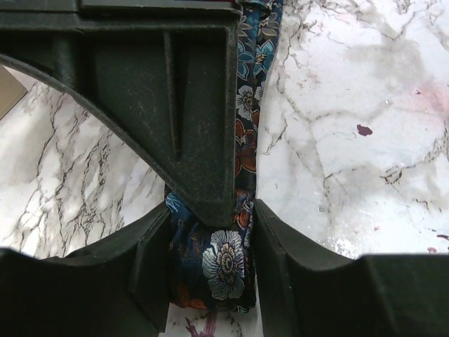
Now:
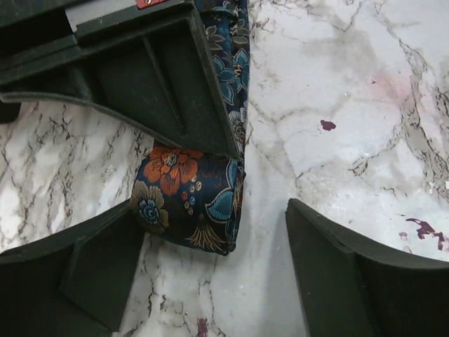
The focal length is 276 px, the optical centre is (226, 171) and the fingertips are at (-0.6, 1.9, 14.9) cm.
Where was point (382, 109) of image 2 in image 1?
[425, 120]
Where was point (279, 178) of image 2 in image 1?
[307, 176]
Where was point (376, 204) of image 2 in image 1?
[406, 215]
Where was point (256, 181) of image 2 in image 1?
[284, 175]
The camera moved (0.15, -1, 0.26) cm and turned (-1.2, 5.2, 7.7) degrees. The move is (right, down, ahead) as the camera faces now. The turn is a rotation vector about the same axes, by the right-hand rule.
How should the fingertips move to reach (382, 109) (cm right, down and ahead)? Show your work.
Match in image 1: (425, 120)
Lens distortion: small
Without the rotation = (425, 120) rotated by (1.2, -5.2, -7.7) degrees = (382, 94)
Shift in y = 94 − 109 = -15 px
Pixels from centre = 94 − 171 = -77 px
Depth = (focal length × move down − pixels from centre × move ahead) / shift = (276 × (-1) − (-77) × 0.26) / (-15) = (-276 − (-20.02)) / (-15) = -255.98 / (-15) = 17.1 cm
Right of the camera = (x − centre x) × depth / focal length = (382 − 226) × 17.1 / 276 = 9.7 cm
Down from the camera = (y − centre y) × depth / focal length = (109 − 171) × 17.1 / 276 = -3.8 cm
Offset = (right, down, depth) − fingertips = (9.7, -3.8, 17.1) − (-0.6, 1.9, 14.9) = (10.3, -5.7, 2.2) cm
Between the fingers? no
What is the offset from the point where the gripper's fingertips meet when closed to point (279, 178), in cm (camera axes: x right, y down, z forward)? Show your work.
Match in image 1: (307, 176)
Lens distortion: small
Without the rotation = (307, 176) rotated by (1.2, -5.2, -7.7) degrees = (280, 161)
Shift in y = 161 − 178 = -17 px
Pixels from centre = 161 − 171 = -10 px
Depth = (focal length × move down − pixels from centre × move ahead) / shift = (276 × (-1) − (-10) × 0.26) / (-17) = (-276 − (-2.6)) / (-17) = -273.4 / (-17) = 16.1 cm
Right of the camera = (x − centre x) × depth / focal length = (279 − 226) × 16.1 / 276 = 3.1 cm
Down from the camera = (y − centre y) × depth / focal length = (178 − 171) × 16.1 / 276 = 0.4 cm
Offset = (right, down, depth) − fingertips = (3.1, 0.4, 16.1) − (-0.6, 1.9, 14.9) = (3.7, -1.5, 1.2) cm
Between the fingers? no
